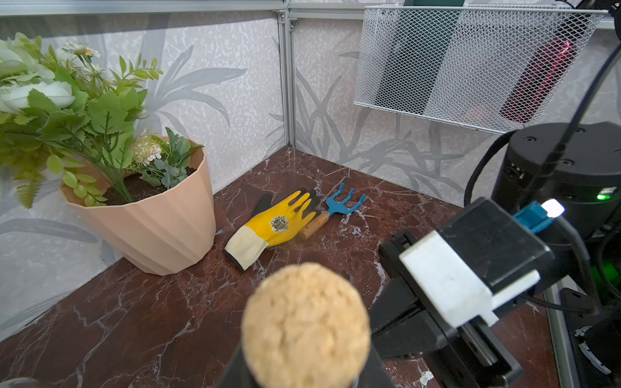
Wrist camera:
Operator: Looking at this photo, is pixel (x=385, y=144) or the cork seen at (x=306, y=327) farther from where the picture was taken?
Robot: It's pixel (x=385, y=144).
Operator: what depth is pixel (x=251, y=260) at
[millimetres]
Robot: Pixel (x=251, y=260) sits about 428 millimetres away.
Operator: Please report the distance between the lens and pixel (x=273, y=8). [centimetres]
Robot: Roughly 57.2 centimetres.
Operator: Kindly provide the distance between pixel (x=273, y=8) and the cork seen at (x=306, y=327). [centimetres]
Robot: About 70.6 centimetres.
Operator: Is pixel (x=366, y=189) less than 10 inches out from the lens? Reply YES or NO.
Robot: NO
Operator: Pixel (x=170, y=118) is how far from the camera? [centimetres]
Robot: 47.7 centimetres or so.
